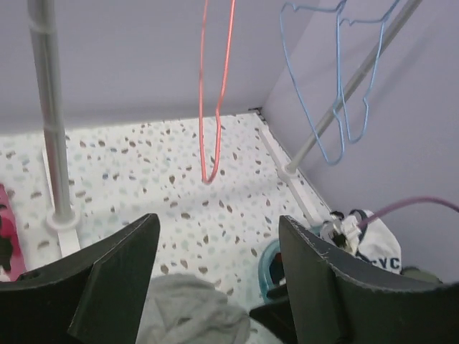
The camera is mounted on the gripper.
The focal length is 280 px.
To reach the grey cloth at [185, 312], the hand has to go left.
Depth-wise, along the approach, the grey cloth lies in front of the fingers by 6.2 cm.
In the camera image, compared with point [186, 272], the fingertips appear higher.
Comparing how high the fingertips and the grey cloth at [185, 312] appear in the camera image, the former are higher.
